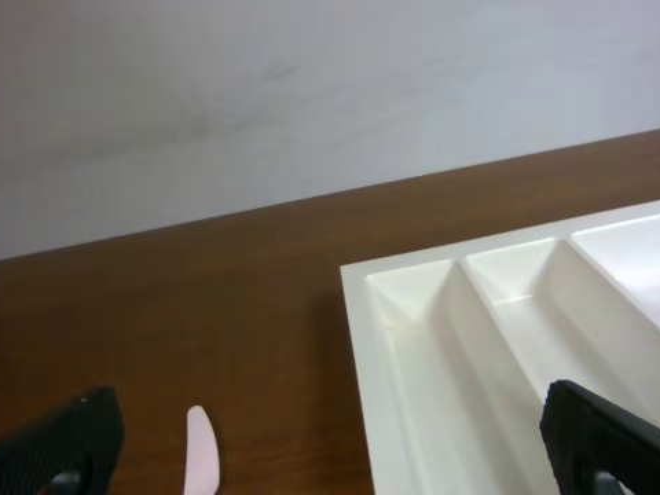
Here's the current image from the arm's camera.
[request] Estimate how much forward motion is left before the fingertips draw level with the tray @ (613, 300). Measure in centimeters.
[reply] 16.9
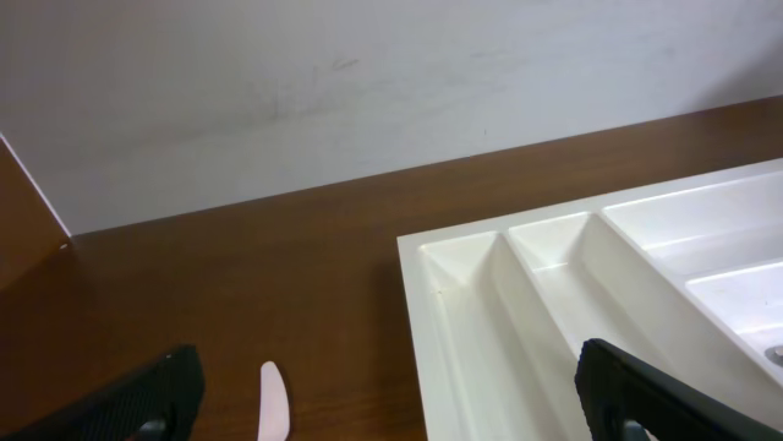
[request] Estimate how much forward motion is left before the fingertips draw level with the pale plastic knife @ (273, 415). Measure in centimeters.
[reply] 12.2
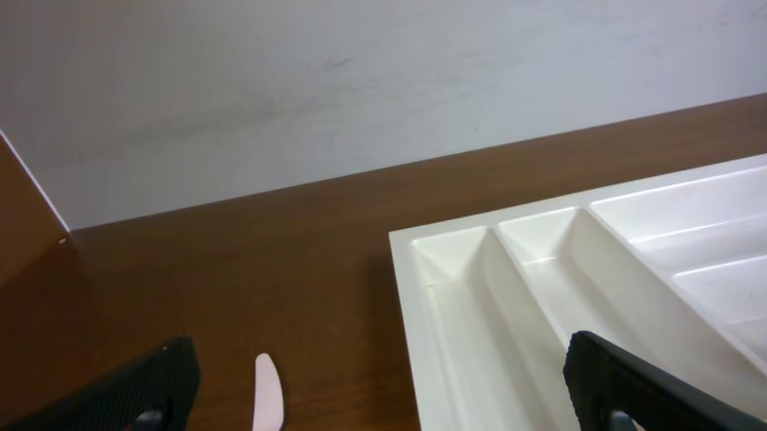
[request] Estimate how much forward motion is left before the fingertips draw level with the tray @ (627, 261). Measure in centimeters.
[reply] 17.0
